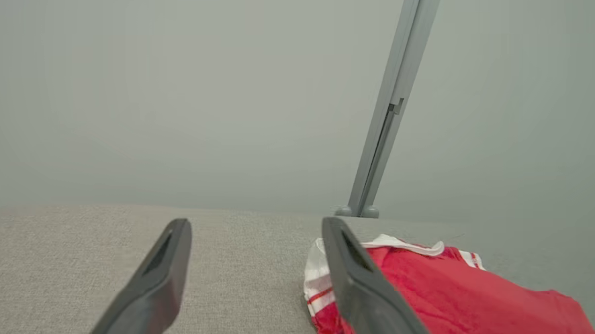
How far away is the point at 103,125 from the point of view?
2.002 ft

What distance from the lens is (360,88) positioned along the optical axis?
0.688 metres

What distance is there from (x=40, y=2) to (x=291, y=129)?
49.5 cm

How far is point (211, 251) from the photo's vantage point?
341 millimetres

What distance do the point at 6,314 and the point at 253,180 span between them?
51.7cm

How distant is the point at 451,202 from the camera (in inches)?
33.57

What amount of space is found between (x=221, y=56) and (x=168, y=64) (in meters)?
0.098

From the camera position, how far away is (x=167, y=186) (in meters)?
0.685

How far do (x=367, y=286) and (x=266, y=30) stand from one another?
603 millimetres

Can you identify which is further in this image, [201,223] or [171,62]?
[171,62]

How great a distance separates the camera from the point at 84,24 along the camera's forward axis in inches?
21.23

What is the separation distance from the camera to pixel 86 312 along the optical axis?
0.240m

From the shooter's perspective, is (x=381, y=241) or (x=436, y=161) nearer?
(x=381, y=241)

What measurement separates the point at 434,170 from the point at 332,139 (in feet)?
0.876

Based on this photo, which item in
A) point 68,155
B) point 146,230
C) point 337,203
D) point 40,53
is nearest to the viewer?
point 146,230

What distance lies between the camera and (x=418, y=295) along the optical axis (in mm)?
242

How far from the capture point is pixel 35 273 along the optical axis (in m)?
0.270

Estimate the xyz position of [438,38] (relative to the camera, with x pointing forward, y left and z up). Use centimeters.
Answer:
(68.5, -27.6, 25.2)

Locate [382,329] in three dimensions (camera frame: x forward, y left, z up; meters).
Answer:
(0.068, -0.017, -0.033)

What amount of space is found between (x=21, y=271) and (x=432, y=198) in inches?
31.95

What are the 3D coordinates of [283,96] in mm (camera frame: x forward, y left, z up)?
(662, 28, 137)

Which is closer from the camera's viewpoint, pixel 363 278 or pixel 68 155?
pixel 363 278

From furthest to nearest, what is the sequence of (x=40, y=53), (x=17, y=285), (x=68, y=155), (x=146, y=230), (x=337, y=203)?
(x=337, y=203) > (x=68, y=155) > (x=40, y=53) > (x=146, y=230) > (x=17, y=285)
